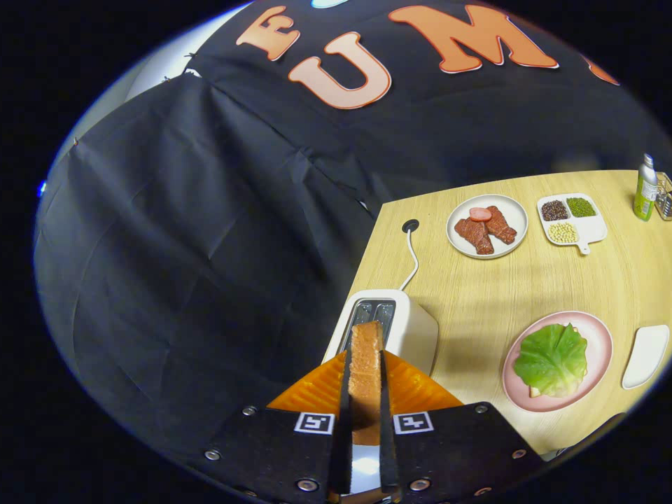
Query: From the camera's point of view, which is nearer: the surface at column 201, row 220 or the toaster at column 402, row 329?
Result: the toaster at column 402, row 329
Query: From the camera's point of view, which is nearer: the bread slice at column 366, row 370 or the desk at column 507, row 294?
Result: the bread slice
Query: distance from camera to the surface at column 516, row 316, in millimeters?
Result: 290mm
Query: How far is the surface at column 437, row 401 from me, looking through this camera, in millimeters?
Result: 71mm
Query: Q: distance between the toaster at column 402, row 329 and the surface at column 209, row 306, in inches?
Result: 26.8in
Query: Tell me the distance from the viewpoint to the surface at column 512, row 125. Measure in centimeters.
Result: 38.3cm
